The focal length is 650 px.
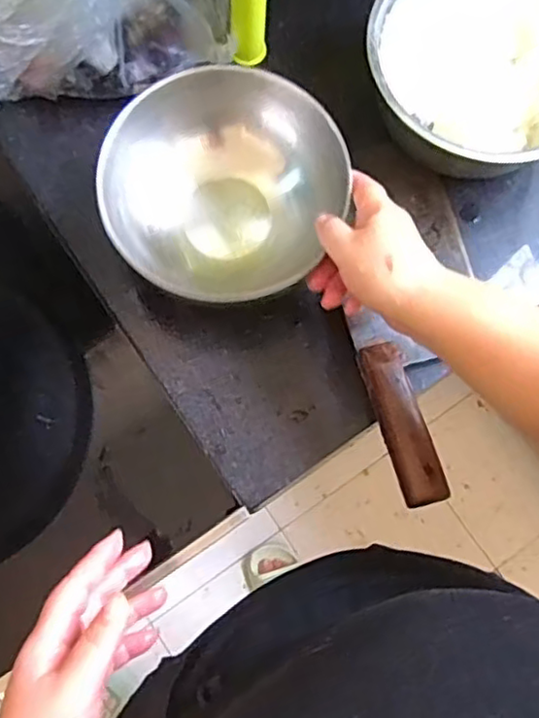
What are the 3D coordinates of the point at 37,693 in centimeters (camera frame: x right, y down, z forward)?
(-11.4, 16.5, 31.1)

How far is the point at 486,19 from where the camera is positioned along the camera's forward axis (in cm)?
53.3

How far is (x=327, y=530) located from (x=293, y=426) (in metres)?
0.809

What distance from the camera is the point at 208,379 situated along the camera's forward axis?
512 mm

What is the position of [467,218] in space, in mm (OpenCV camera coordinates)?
(166, -116, 560)

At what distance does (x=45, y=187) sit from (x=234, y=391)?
0.757 feet

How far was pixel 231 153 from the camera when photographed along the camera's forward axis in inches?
19.28

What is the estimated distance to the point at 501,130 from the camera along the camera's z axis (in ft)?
1.778

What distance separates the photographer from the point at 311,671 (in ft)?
0.816

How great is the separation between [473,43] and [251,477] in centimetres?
38.8

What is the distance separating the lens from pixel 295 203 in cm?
50.3

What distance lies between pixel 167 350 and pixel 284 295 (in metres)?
0.103

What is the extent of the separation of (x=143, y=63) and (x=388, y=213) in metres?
0.246

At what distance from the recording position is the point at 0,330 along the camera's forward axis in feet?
2.098

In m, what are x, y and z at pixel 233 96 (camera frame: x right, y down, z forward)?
(-0.026, -0.185, 0.476)

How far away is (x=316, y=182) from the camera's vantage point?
501mm

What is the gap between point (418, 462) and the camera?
18.31 inches
